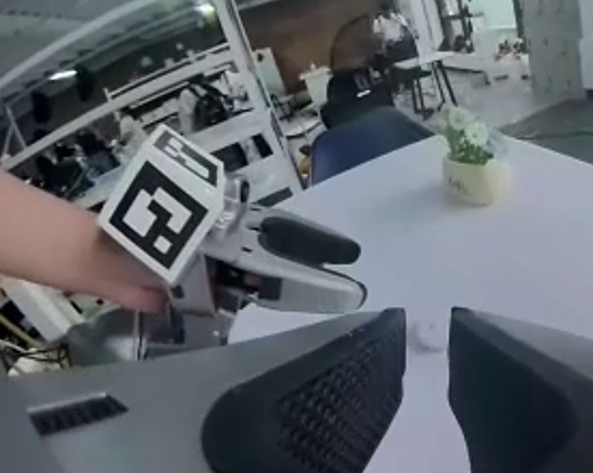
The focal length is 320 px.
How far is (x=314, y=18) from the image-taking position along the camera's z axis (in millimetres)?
4796

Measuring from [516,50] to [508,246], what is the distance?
4916 millimetres

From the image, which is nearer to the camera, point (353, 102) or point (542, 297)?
point (542, 297)

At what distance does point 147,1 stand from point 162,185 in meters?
1.895

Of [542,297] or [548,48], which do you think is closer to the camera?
[542,297]

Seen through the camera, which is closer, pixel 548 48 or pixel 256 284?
pixel 256 284

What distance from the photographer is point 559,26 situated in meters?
2.049

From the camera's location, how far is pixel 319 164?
3.045ft

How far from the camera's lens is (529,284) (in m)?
0.350

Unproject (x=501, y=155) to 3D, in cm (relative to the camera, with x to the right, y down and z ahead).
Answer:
(32.8, -12.2, 44.1)

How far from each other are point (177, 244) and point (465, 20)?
570.8 centimetres

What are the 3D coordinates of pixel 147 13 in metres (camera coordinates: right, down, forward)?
(-0.995, -1.215, 1.713)

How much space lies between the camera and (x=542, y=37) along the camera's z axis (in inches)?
93.45

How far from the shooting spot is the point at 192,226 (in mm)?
223

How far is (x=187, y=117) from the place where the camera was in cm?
321.3

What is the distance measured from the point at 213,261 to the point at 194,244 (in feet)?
0.099

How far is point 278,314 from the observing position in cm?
55.7

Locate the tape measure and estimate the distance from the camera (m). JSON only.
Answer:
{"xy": [424, 334], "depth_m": 0.391}
